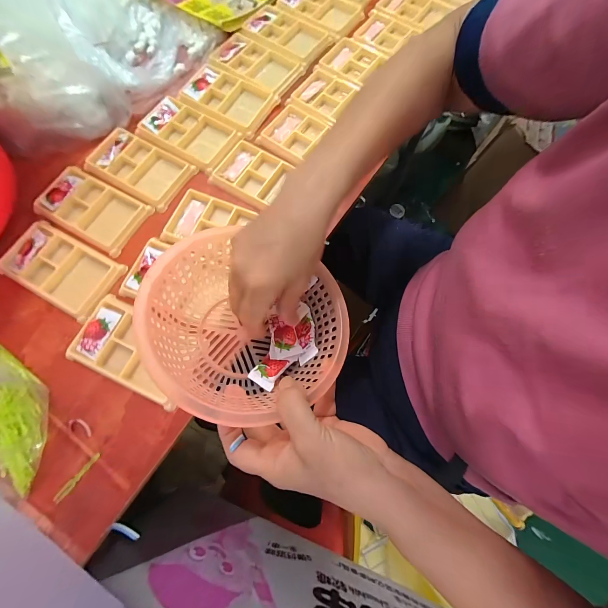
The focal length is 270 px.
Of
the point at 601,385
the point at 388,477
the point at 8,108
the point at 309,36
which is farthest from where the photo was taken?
the point at 309,36

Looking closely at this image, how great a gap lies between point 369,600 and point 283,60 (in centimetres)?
81.5

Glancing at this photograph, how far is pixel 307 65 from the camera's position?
42.2 centimetres

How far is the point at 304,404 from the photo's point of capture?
19.7 cm

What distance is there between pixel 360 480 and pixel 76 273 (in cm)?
37.7

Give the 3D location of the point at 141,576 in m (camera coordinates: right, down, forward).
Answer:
(-0.178, 0.299, 0.299)

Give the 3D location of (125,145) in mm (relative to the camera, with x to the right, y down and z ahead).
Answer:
(-246, -219, 375)

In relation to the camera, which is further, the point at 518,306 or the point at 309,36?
the point at 309,36

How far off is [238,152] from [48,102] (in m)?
0.238

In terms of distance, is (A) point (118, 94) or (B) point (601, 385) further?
(A) point (118, 94)

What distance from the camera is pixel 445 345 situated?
0.853 ft

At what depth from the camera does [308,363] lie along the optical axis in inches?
10.59

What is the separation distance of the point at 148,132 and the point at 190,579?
569 millimetres

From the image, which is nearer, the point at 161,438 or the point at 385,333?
the point at 161,438

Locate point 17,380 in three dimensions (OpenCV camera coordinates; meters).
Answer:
(-0.309, 0.083, 0.293)

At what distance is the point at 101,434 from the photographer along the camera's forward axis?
0.931ft

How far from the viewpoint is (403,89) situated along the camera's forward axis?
22.2cm

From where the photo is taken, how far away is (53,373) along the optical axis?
0.990 feet

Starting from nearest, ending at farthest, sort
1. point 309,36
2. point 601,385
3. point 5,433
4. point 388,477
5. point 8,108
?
point 601,385
point 388,477
point 5,433
point 8,108
point 309,36

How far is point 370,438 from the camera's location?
0.213m

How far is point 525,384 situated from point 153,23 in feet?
2.198

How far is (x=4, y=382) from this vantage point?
29.1cm

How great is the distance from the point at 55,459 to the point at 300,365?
0.265 metres
